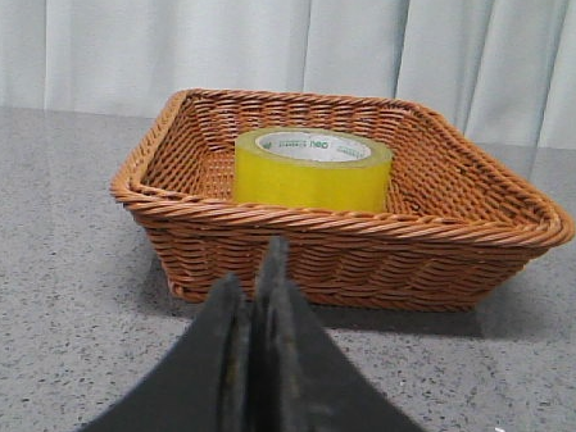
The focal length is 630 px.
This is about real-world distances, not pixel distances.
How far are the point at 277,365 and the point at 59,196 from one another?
17.11 inches

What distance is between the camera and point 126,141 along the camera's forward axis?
66.0 cm

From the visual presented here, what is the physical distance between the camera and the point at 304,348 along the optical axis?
0.090m

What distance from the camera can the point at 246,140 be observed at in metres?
0.440

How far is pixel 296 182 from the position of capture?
1.297 feet

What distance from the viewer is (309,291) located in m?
0.346

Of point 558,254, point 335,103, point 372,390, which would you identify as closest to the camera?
point 372,390

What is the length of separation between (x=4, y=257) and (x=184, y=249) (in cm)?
13.4

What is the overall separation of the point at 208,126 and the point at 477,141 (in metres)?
0.383

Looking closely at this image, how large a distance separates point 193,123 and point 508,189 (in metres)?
0.307

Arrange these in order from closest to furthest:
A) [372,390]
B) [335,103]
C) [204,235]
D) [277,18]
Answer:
[372,390], [204,235], [335,103], [277,18]

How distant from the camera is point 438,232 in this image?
0.305m

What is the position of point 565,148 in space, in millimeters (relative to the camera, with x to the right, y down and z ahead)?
(352, -87, 819)

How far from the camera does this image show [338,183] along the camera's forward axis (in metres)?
0.396

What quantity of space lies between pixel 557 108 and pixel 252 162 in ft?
1.769

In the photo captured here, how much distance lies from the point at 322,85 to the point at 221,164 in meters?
0.249

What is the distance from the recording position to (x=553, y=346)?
345 millimetres

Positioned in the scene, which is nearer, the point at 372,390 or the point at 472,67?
the point at 372,390

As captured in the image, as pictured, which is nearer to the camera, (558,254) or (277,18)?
(558,254)

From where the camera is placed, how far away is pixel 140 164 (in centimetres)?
35.7

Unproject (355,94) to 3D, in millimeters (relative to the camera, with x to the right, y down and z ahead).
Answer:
(84, -151, 777)

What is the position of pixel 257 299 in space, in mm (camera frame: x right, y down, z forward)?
(-6, 16, 120)

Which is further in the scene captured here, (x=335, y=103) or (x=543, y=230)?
(x=335, y=103)
